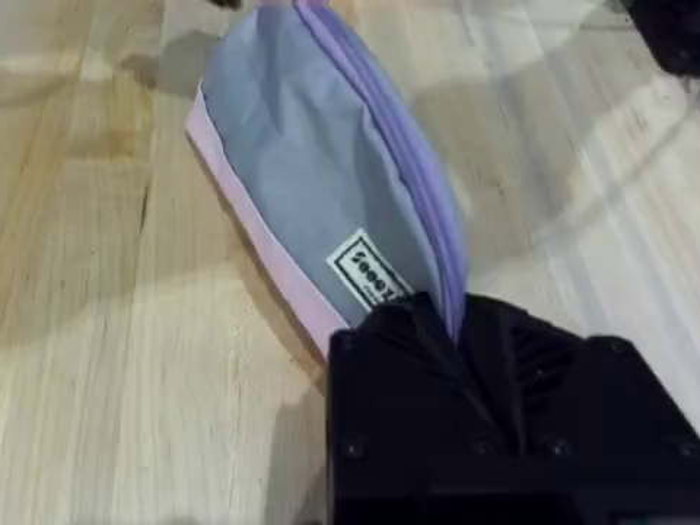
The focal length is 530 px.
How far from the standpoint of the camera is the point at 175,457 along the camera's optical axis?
0.724ft

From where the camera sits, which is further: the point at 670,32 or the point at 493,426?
the point at 670,32

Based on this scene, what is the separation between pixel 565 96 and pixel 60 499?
0.393m

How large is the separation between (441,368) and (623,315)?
19.2cm

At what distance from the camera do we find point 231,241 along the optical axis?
27.9 cm

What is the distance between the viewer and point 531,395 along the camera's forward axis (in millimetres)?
147

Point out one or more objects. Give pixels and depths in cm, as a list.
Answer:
- bag (309, 175): 20.9 cm

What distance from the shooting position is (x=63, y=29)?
0.335 m

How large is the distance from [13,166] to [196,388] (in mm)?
161

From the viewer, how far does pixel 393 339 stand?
16.9 centimetres

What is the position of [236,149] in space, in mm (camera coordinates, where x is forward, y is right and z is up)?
(222, -48, 48)

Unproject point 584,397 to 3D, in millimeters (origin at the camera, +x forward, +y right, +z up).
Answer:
(144, 62, -36)

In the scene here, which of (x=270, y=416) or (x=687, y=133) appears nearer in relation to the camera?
(x=270, y=416)

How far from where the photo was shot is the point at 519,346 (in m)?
0.170

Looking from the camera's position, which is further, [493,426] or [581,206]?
[581,206]

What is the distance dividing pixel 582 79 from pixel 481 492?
0.383 metres

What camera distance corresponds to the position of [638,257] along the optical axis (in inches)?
12.95

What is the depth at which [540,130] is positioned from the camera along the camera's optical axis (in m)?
0.371
